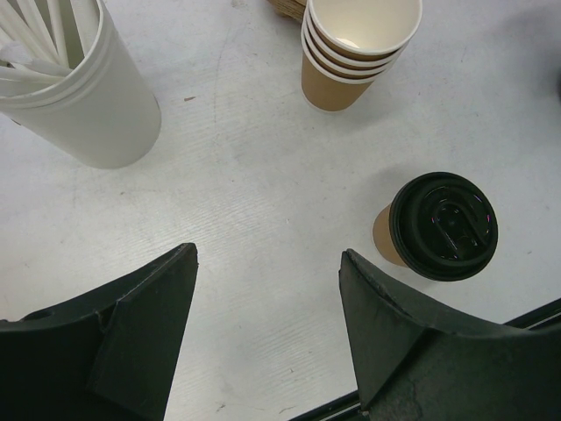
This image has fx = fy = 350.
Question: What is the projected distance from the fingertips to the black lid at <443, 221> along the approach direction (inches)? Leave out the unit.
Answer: 3.4

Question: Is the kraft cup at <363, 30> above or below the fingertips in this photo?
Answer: above

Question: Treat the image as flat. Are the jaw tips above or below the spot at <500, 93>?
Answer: below

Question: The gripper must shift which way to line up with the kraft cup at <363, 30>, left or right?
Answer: right

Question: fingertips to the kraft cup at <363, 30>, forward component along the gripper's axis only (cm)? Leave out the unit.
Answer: 20.2

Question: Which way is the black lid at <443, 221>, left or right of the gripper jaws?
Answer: right

